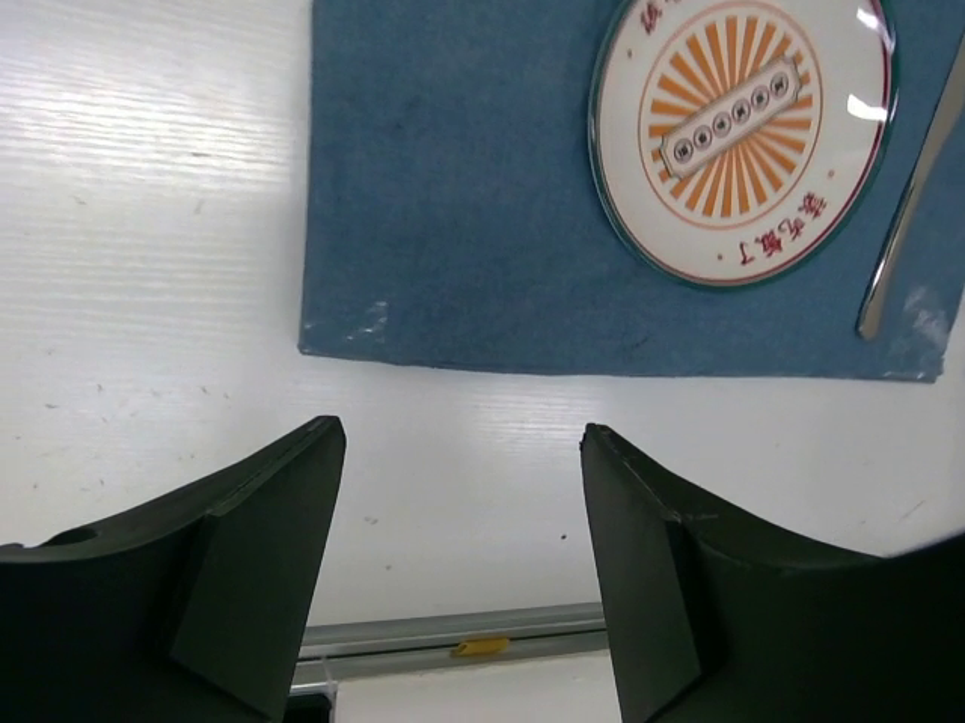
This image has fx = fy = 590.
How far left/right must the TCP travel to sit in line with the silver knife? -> Right: 28.5cm.
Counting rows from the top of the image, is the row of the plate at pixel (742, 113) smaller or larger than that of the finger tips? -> Smaller.
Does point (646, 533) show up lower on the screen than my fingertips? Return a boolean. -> True.
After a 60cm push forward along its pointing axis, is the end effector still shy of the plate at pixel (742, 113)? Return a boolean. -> False
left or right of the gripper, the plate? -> Right.
